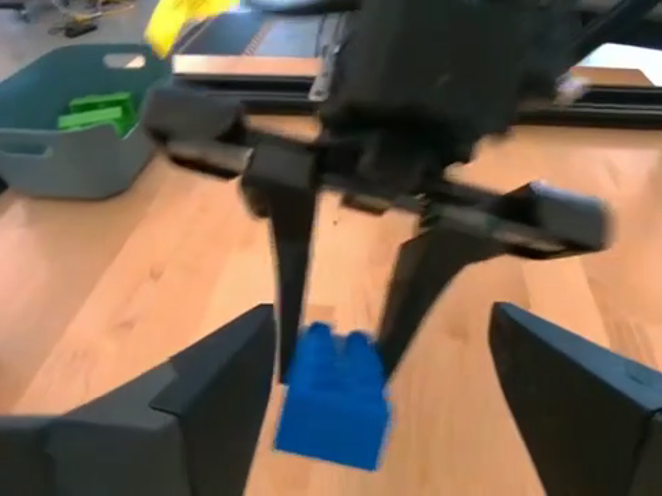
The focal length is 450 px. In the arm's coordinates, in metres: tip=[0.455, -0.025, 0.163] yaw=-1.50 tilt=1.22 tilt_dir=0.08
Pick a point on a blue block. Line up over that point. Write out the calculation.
Blue block: pixel (334, 414)
Going straight down, the gripper lands at: (379, 403)
Gap right in the picture ≈ -0.013 m
Gap up in the picture ≈ -0.003 m
Picture right, in the arm's axes = (cos(yaw), sin(yaw)) = (cos(-1.50), sin(-1.50)) = (0.071, -0.997)
Picture up, in the arm's axes = (-sin(yaw), cos(yaw)) = (0.997, 0.071)
Move = gap right × picture right + gap up × picture up = -0.013 × (0.071, -0.997) + (-0.003) × (0.997, 0.071) = (-0.004, 0.013) m
Goal = tip + move = (0.455, -0.025) + (-0.004, 0.013) = (0.451, -0.012) m
Length of the move = √((-0.004)² + 0.013²) = 0.014 m
Lined up to begin with (within 0.02 m)? 0.014 < 0.02, so yes
